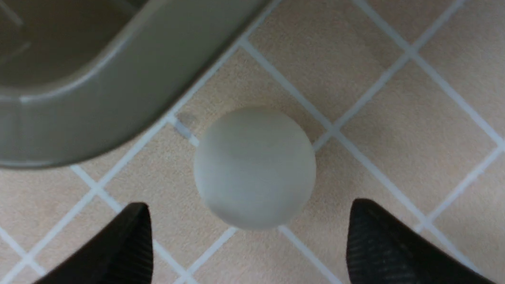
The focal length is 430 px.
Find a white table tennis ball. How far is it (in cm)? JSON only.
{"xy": [255, 160], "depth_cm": 12.2}
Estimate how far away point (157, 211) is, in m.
0.16
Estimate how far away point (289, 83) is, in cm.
15.6
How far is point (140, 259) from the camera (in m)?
0.10
